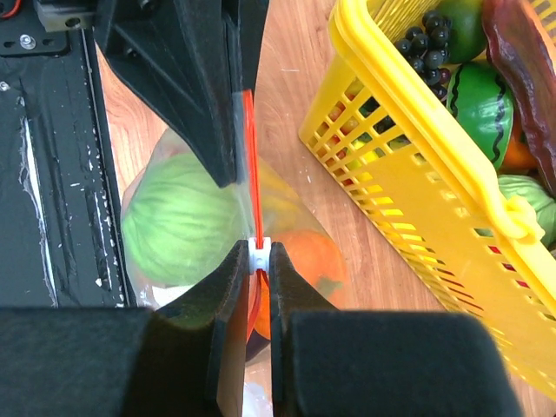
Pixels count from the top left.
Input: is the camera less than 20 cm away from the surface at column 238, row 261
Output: Yep
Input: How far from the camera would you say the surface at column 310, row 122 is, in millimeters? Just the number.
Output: 326
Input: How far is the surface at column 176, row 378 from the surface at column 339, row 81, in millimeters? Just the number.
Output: 216
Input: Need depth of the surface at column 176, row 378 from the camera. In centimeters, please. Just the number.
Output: 4.2
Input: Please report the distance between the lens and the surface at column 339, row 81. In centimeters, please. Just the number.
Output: 22.3
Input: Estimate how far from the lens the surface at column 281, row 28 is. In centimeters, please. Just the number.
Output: 40.3
